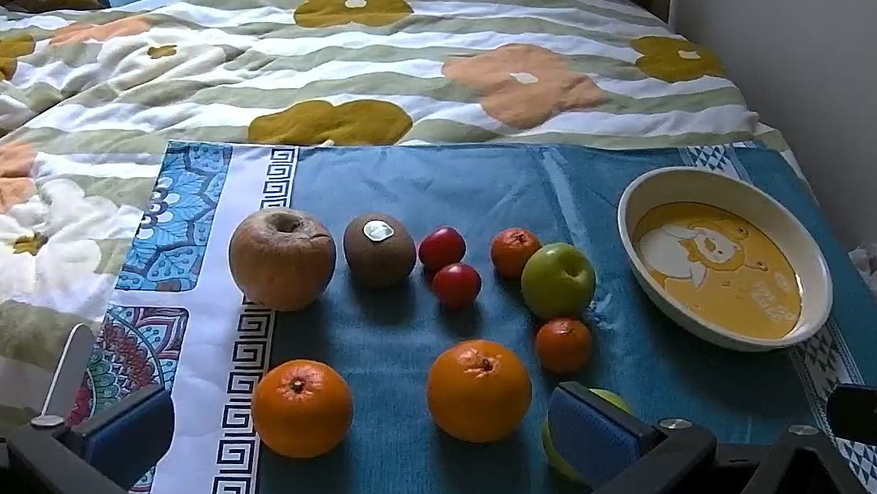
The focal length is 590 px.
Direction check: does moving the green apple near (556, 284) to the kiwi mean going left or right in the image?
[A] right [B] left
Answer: B
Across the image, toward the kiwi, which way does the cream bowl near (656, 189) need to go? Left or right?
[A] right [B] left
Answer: B
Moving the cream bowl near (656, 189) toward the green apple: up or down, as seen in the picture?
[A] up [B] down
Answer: B
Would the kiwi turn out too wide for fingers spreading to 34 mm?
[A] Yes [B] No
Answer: A
